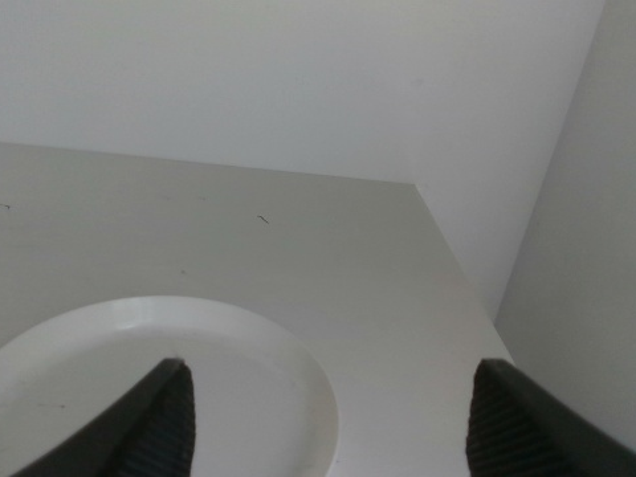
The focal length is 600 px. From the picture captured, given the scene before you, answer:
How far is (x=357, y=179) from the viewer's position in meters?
0.65

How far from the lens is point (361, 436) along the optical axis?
33.0 cm

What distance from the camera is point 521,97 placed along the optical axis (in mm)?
627

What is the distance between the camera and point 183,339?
37.4 cm

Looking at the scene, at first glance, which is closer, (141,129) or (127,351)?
(127,351)

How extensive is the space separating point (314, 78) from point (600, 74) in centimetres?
27.9

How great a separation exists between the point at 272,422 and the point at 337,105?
37.0 cm

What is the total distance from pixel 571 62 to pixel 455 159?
14.7 cm

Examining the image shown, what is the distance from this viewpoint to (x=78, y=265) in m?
0.43

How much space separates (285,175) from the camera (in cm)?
62.9

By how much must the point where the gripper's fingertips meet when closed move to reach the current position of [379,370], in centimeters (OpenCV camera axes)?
(3.5, 5.2, 26.1)

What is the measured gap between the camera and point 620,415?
0.53 metres

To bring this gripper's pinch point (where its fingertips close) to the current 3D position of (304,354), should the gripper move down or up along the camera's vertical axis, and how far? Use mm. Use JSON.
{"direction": "down", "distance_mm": 37}

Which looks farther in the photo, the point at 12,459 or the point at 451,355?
the point at 451,355

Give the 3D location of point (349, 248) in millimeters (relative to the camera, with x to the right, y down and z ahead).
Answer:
(27, 9, 516)

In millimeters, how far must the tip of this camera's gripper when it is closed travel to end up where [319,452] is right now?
202

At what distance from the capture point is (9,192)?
0.51 meters

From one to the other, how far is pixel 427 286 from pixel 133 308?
0.751 feet

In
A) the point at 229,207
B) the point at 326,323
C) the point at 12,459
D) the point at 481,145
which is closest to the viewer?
the point at 12,459

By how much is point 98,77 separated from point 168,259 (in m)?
0.23

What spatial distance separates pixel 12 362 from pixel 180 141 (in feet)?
1.10

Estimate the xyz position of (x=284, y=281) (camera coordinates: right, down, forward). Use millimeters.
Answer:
(-26, 33, 454)

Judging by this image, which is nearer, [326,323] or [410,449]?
[410,449]

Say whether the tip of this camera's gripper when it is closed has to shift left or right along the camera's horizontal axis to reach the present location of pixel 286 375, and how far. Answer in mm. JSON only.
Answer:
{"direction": "left", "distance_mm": 23}

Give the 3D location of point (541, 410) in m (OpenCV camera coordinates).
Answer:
(0.034, 0.026, 0.094)

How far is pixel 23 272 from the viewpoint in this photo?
41.6cm

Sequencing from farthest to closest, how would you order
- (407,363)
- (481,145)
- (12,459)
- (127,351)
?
(481,145) → (407,363) → (127,351) → (12,459)
